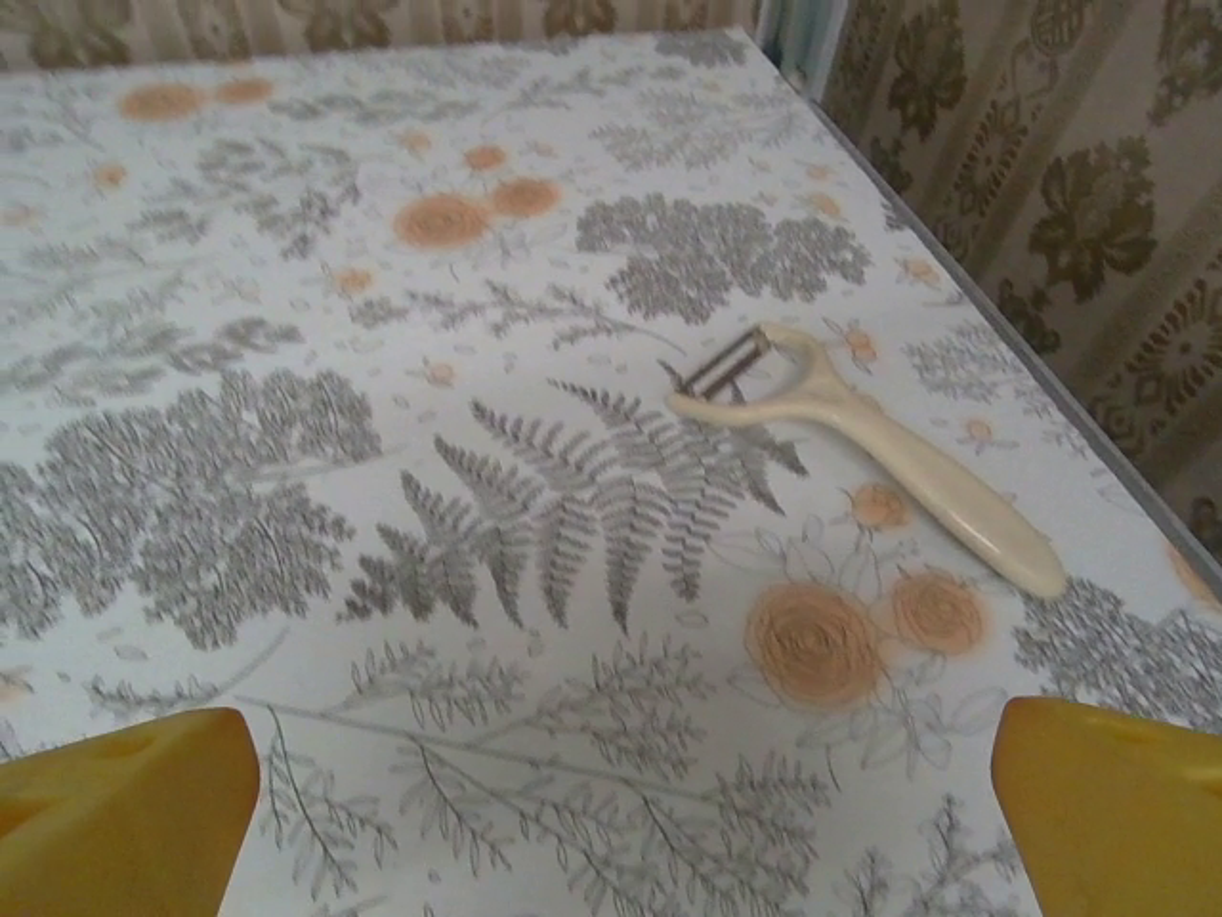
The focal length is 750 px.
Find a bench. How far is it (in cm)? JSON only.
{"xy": [384, 287], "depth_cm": 30.3}
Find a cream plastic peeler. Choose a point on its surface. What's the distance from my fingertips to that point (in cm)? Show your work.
Where the fingertips would meet: pixel (626, 742), depth ~ 9.3 cm
Cream plastic peeler: pixel (898, 461), depth ~ 24.5 cm
Ahead = object depth - fingertip depth = 24.5 - 9.3 = 15.2 cm
Right of the fingertips ~ 9.1 cm
Down from the fingertips ~ -3.4 cm
Total distance = sqrt(ahead**2 + right**2 + down**2) = sqrt(15.2**2 + 9.1**2 + (-3.4)**2) = 18.0 cm
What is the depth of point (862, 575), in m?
0.234
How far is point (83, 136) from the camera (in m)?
0.357
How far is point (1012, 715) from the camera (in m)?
0.091
